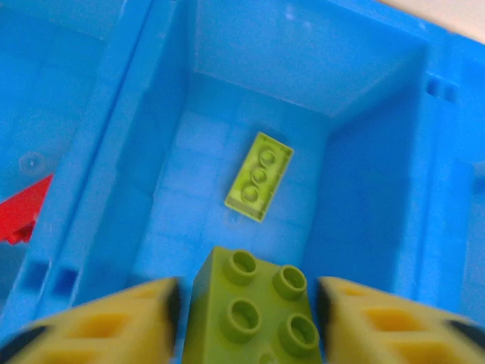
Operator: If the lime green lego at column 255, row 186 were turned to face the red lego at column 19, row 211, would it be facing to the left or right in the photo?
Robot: left
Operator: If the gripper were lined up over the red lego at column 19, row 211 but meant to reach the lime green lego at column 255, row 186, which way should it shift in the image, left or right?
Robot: right
